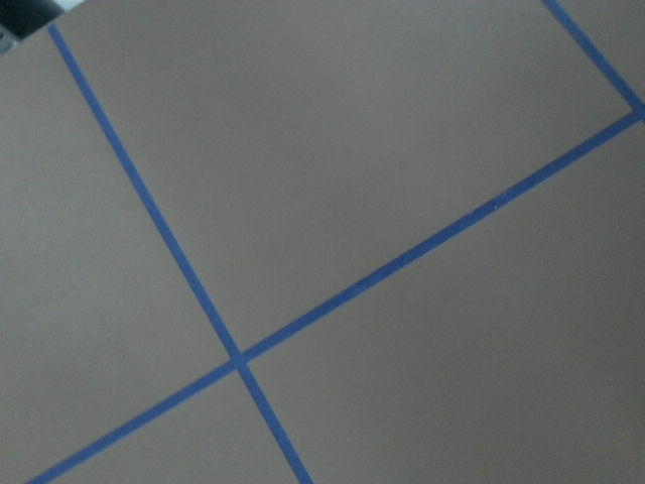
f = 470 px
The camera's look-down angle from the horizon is 78 degrees.
